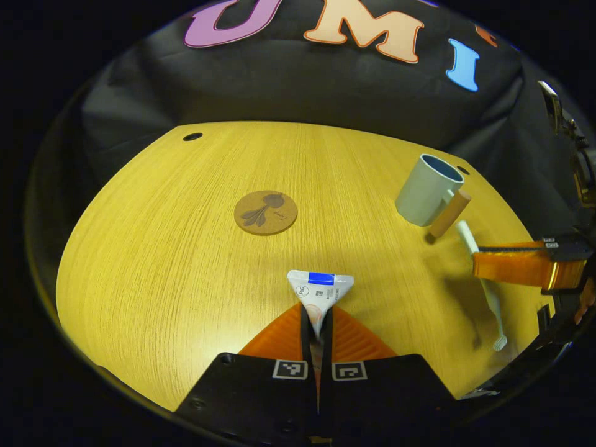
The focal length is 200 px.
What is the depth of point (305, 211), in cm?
24.1
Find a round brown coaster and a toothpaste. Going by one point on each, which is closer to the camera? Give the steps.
Round brown coaster: pixel (267, 212), depth ≈ 22.3 cm
Toothpaste: pixel (319, 287), depth ≈ 13.6 cm
Comparison: 13.6 < 22.3
Answer: toothpaste
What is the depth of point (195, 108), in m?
0.41
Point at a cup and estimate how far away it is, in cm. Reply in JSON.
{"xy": [435, 180], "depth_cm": 20.0}
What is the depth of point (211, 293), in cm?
14.9
